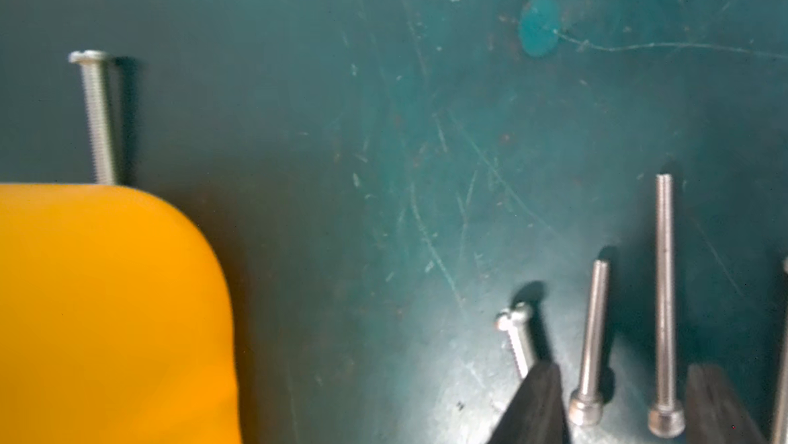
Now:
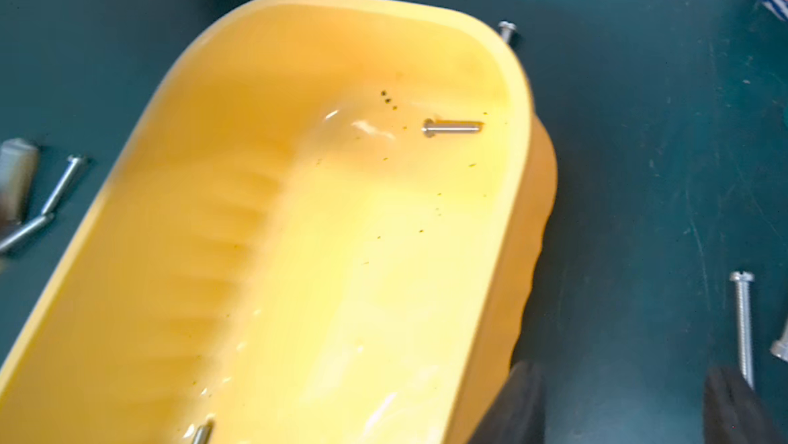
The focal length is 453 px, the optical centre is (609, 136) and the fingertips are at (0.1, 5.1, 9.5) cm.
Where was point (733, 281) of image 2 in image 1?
[504, 328]
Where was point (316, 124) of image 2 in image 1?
out of view
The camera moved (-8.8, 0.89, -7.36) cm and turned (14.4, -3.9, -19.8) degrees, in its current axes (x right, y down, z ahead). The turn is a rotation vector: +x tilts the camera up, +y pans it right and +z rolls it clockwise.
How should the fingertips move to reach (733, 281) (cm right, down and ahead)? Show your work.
In image 1: (504, 328)
Lens distortion: small
Corrected for the turn = (504, 328) rotated by (-14.4, 3.9, 19.8) degrees = (437, 423)
Parallax in x = 437 − 733 = -296 px
Pixels from centre = 437 − 609 = -172 px
Depth = (focal length × move right − pixels from centre × move ahead) / parallax = (453 × (-8.8) − (-172) × (-7.36)) / (-296) = (-3986.4 − 1265.92) / (-296) = -5252.32 / (-296) = 17.7 cm
Right of the camera ≈ 4.9 cm
Down from the camera ≈ 5.3 cm
From the fingertips = (right, down, depth) − fingertips = (4.9, 5.3, 17.7) − (0.1, 5.1, 9.5) = (4.8, 0.2, 8.2) cm
Would closing now pinch that exact spot? no
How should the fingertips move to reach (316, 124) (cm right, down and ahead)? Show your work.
In image 1: out of view, so can't triangulate
Estimated depth ≈ 23.5 cm
Right of the camera = (x − centre x) × depth / focal length = (316 − 609) × 23.5 / 453 = -15.2 cm
Down from the camera = (y − centre y) × depth / focal length = (124 − 136) × 23.5 / 453 = -0.6 cm
From the fingertips = (right, down, depth) − fingertips = (-15.2, -0.6, 23.5) − (0.1, 5.1, 9.5) = (-15.3, -5.7, 14.0) cm
Would closing now pinch that exact spot? no
